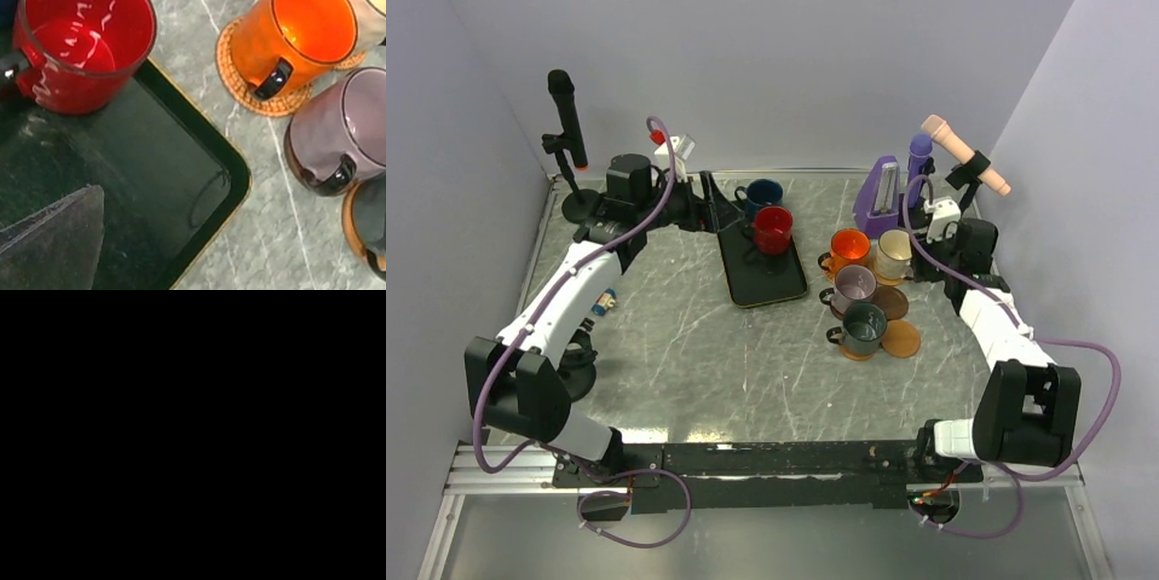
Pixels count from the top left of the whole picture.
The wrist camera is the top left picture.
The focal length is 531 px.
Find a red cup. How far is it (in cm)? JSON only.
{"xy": [84, 34], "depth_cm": 41.5}
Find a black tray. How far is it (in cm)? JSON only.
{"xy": [146, 220], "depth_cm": 41.2}
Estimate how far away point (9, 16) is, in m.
0.39
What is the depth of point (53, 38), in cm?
40.5
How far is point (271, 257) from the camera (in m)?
0.46
